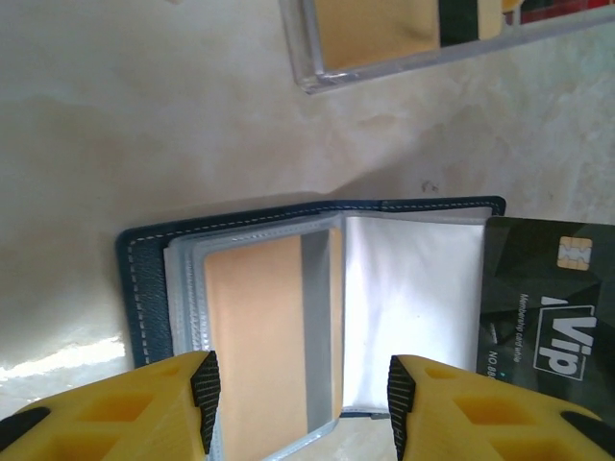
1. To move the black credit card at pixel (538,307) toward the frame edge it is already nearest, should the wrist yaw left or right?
left
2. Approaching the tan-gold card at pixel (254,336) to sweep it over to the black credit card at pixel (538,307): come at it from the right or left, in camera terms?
left
